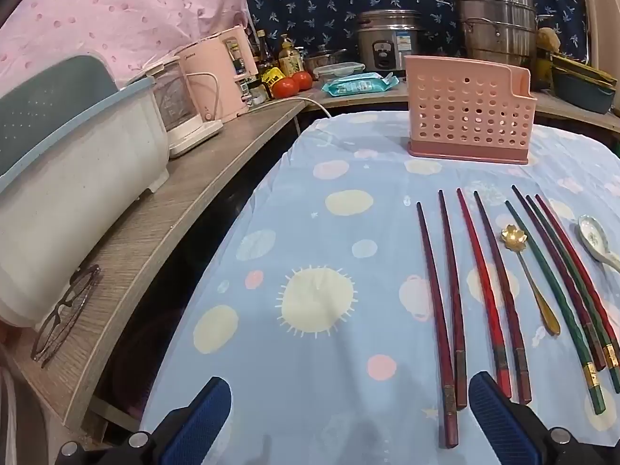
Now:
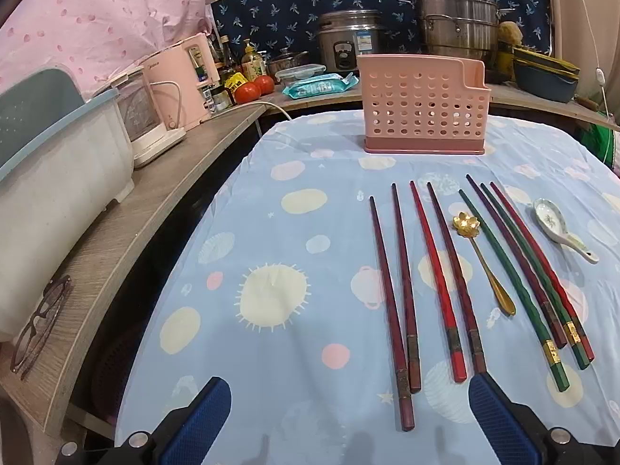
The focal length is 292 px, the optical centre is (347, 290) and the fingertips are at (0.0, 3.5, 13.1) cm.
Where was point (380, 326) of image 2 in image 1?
[428, 339]
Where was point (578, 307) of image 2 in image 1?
[617, 329]
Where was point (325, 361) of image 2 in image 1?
[371, 372]
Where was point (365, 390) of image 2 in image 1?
[410, 405]
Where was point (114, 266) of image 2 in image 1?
[147, 258]
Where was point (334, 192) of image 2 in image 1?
[380, 194]
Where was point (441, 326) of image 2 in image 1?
[488, 343]
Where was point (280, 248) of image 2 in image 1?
[324, 250]
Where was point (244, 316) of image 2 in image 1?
[286, 319]
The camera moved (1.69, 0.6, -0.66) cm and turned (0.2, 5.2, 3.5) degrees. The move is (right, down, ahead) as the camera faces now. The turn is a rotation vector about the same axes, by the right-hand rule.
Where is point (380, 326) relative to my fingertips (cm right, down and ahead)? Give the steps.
Same point in image 1: (428, 339)
Lens distortion: too large to triangulate
Depth ≈ 20.8 cm
Right of the camera = (x - centre x) · depth / focal length = (380 - 347) · 20.8 / 292 = 2.4 cm
Down from the camera = (y - centre y) · depth / focal length = (326 - 290) · 20.8 / 292 = 2.6 cm
From the fingertips = (right, down, depth) - fingertips = (2.4, 2.6, 20.8) - (0.0, 3.5, 13.1) = (2.4, -0.9, 7.7) cm
Between the fingers? no
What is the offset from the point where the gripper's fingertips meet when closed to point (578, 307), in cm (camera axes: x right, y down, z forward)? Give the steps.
Same point in image 1: (617, 329)
Lens distortion: too large to triangulate
Depth ≈ 19.1 cm
Right of the camera ≈ 19.8 cm
Down from the camera ≈ 1.4 cm
From the fingertips = (right, down, depth) - fingertips = (19.8, 1.4, 19.1) - (0.0, 3.5, 13.1) = (19.8, -2.1, 6.0) cm
Between the fingers? no
